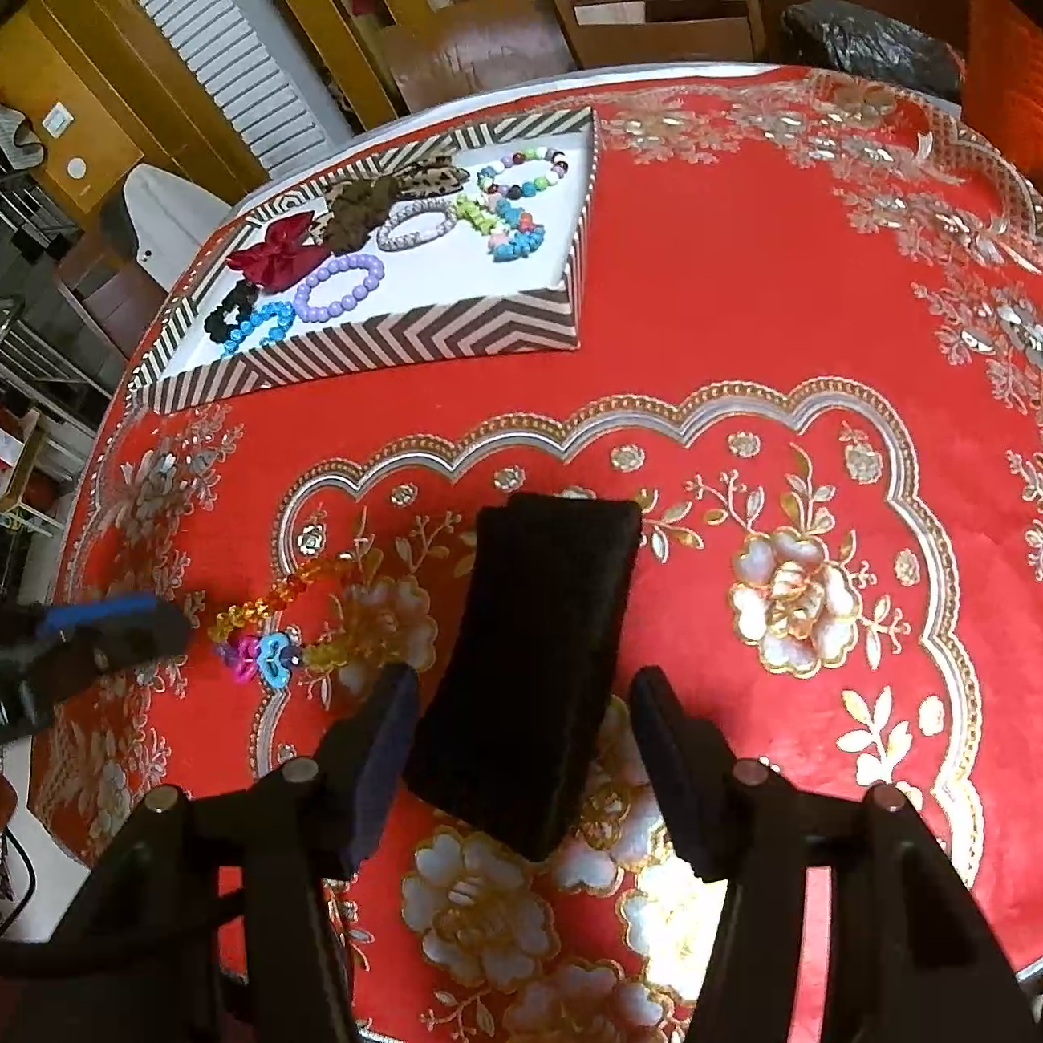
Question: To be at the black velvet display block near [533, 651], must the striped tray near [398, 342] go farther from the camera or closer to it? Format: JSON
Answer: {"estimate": "closer"}

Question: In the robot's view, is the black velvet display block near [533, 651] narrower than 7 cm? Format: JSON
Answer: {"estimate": true}

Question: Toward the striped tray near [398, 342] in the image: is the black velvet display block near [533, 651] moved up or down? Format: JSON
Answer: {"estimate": "up"}

